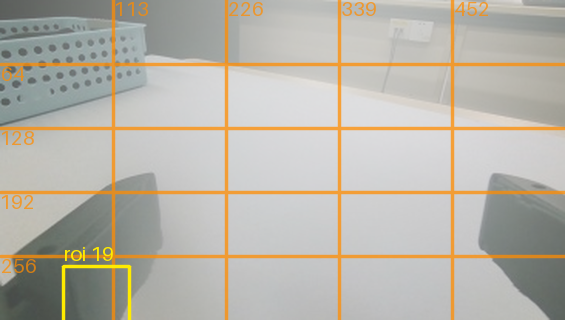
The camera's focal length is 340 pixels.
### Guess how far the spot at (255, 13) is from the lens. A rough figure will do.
I'd say 6 ft.

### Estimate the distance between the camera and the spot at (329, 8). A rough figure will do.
The camera is 5 ft from the spot at (329, 8).

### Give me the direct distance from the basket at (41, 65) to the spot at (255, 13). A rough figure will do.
I'd say 5 ft.

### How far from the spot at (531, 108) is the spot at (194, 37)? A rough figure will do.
~4 ft

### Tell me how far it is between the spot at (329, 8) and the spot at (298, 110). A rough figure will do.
Best guess: 4 ft.

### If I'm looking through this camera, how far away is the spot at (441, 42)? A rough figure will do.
Somewhere near 4 ft.

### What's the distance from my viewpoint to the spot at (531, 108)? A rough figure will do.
4 ft or so.

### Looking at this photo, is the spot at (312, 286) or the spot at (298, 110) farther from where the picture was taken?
The spot at (298, 110) is deeper.

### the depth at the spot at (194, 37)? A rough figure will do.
Looks like 4 ft.

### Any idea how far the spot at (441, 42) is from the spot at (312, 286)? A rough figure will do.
Approximately 5 ft.

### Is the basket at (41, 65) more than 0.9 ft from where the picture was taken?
Yes

